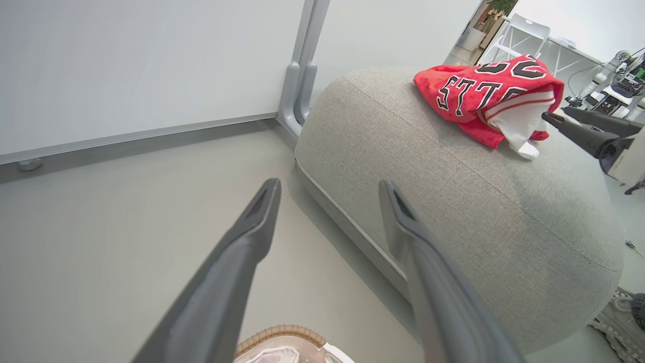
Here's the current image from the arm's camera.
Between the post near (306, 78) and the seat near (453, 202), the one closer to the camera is the seat.
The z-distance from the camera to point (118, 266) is 40.6 cm.
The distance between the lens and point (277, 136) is 80.3 cm.
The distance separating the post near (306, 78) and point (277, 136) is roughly 20.2 cm.
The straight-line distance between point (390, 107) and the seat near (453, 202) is 18.2 cm.
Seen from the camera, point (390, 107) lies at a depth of 41.7 cm.
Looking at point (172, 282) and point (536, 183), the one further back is point (172, 282).
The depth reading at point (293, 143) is 80.1 cm.
